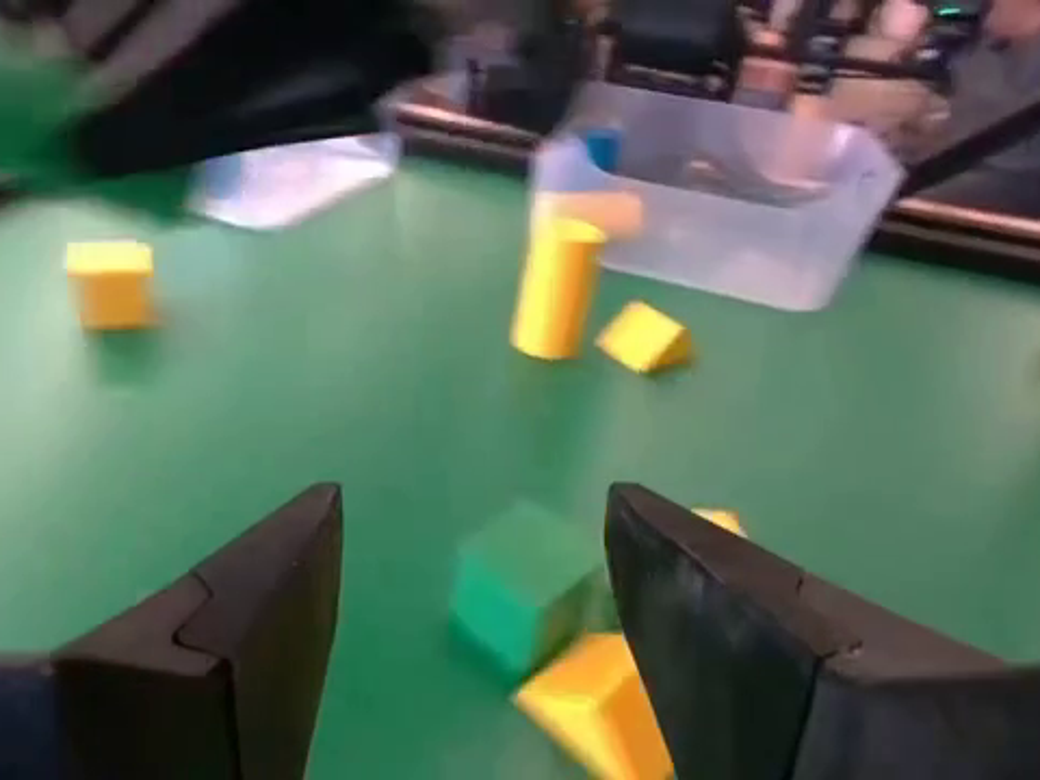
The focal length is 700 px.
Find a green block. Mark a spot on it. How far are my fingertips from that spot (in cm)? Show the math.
Where the fingertips would meet: at (483, 519), depth ≈ 11.0 cm
Green block: at (527, 562), depth ≈ 18.8 cm
Ahead = object depth - fingertip depth = 18.8 - 11.0 = 7.8 cm
Right of the fingertips ≈ 1.9 cm
Down from the fingertips ≈ 2.5 cm
Distance = √(ahead² + right² + down²) = √(7.8² + 1.9² + 2.5²) = 8.4 cm
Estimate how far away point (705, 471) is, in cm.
27.8
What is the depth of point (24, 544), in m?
0.22
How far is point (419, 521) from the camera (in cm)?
24.2
